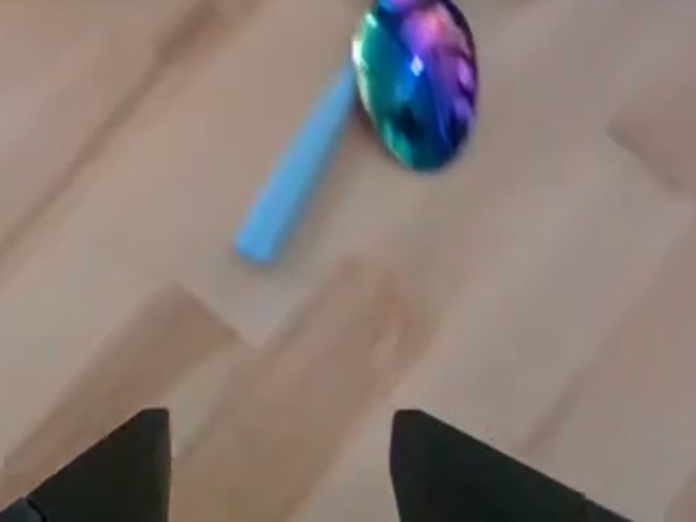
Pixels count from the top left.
Q1. Tell me if the surface at <311, 334> is nearer to the camera than 10 cm.
A1. No

Q2. Next, the distance between the iridescent spoon located at <419, 79> and the surface at <113, 328>. Measure in cm.
A2. 13.9

Q3. what is distance of the blue handle located at <293, 165> to the camera
Measure in cm.
A3. 26.0

Q4. Please tell me the depth of the iridescent spoon located at <419, 79> as seen from the camera. Measure in cm.
A4. 26.0

